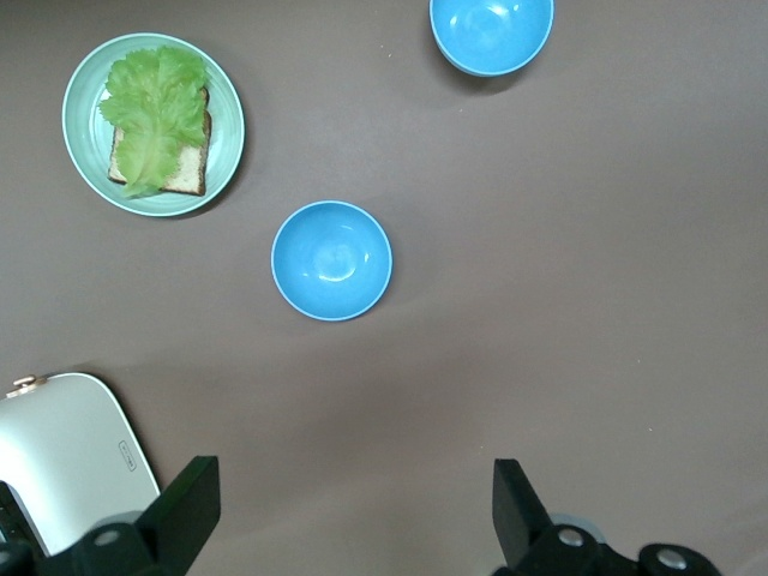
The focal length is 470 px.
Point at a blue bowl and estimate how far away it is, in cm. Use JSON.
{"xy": [331, 252], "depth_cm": 55.9}
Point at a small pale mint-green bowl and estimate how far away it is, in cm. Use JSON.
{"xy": [87, 131], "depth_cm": 52.4}
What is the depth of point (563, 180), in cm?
57.4
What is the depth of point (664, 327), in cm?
60.5
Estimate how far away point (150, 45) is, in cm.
51.4
